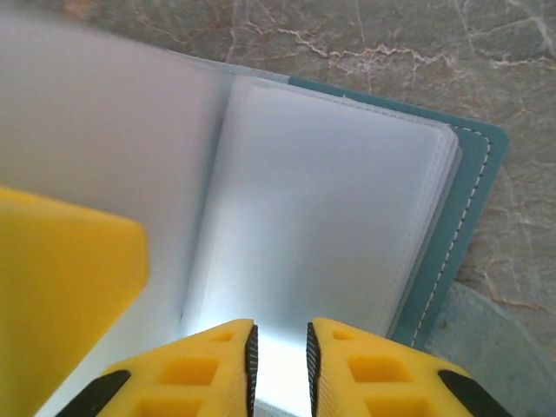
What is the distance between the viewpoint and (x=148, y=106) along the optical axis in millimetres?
101

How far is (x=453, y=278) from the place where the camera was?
9.5cm

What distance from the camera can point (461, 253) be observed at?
9.3 cm

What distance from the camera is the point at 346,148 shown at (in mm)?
92

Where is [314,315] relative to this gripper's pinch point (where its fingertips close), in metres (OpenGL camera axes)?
(0.010, 0.001, -0.011)

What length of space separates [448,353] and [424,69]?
0.081 m

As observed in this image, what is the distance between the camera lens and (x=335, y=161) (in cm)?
9.3

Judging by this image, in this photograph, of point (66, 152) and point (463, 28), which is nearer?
point (463, 28)

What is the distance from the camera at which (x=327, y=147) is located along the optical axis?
0.303 feet

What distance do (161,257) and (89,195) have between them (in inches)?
1.15

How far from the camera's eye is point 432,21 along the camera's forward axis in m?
0.088

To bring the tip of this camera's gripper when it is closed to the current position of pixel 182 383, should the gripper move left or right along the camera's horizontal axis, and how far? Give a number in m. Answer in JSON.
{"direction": "left", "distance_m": 0.021}

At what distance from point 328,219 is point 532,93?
6.0cm

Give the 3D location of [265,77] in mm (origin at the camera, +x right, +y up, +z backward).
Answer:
(-5, 39, -103)

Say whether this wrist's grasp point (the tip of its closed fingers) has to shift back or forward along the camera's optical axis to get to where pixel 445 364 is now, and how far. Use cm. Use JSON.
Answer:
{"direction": "back", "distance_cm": 2.8}

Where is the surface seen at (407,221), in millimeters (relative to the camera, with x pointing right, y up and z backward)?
(35, -5, -95)

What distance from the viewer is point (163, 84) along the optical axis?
0.099 m

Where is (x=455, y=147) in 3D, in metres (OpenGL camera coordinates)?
(0.046, 0.016, -0.090)

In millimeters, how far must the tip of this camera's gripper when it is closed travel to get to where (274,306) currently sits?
13

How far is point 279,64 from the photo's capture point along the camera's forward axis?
10.1 centimetres

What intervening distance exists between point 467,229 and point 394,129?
0.034m

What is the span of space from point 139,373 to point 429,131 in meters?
0.087

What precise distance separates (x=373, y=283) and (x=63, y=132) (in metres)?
0.107
